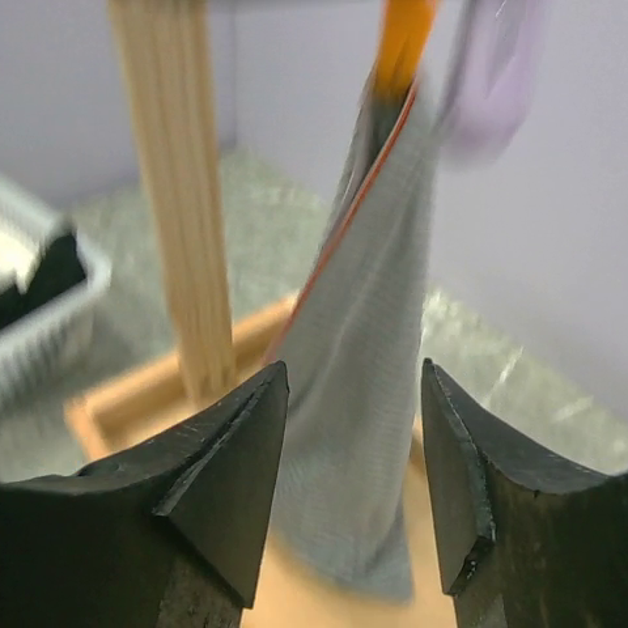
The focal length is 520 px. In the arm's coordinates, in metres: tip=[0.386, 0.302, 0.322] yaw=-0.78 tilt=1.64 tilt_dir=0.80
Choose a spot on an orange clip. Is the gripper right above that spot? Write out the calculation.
Orange clip: at (393, 66)
Where the gripper would land: below the picture
Error right in the picture ≈ 0.005 m
Error up in the picture ≈ 0.090 m
Picture right, in the arm's axes = (cos(yaw), sin(yaw)) = (cos(-0.78), sin(-0.78)) = (0.711, -0.703)
Picture up, in the arm's axes = (-sin(yaw), cos(yaw)) = (0.703, 0.711)
Move = error right × picture right + error up × picture up = 0.005 × (0.711, -0.703) + 0.090 × (0.703, 0.711) = (0.067, 0.060) m
Goal = tip + move = (0.386, 0.302) + (0.067, 0.060) = (0.453, 0.362) m
Distance to move = √(0.067² + 0.060²) = 0.090 m
Lined up (within 0.02 m)? 0.090 ≥ 0.02, so no
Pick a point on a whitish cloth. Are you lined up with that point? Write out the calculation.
Whitish cloth: at (349, 346)
Where the gripper would land: below the picture
Error right in the picture ≈ 0.005 m
Error up in the picture ≈ 0.081 m
Picture right, in the arm's axes = (cos(yaw), sin(yaw)) = (cos(-0.78), sin(-0.78)) = (0.711, -0.703)
Picture up, in the arm's axes = (-sin(yaw), cos(yaw)) = (0.703, 0.711)
Move = error right × picture right + error up × picture up = 0.005 × (0.711, -0.703) + 0.081 × (0.703, 0.711) = (0.060, 0.054) m
Goal = tip + move = (0.386, 0.302) + (0.060, 0.054) = (0.446, 0.356) m
Distance to move = √(0.060² + 0.054²) = 0.081 m
Lined up (within 0.02 m)? 0.081 ≥ 0.02, so no
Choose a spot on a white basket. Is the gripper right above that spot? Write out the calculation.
White basket: at (35, 349)
Where the gripper would land: below the picture
Error right in the picture ≈ -0.252 m
Error up in the picture ≈ 0.185 m
Picture right, in the arm's axes = (cos(yaw), sin(yaw)) = (cos(-0.78), sin(-0.78)) = (0.711, -0.703)
Picture up, in the arm's axes = (-sin(yaw), cos(yaw)) = (0.703, 0.711)
Move = error right × picture right + error up × picture up = -0.252 × (0.711, -0.703) + 0.185 × (0.703, 0.711) = (-0.049, 0.309) m
Goal = tip + move = (0.386, 0.302) + (-0.049, 0.309) = (0.337, 0.611) m
Distance to move = √((-0.049)² + 0.309²) = 0.313 m
Lined up (within 0.02 m)? 0.313 ≥ 0.02, so no
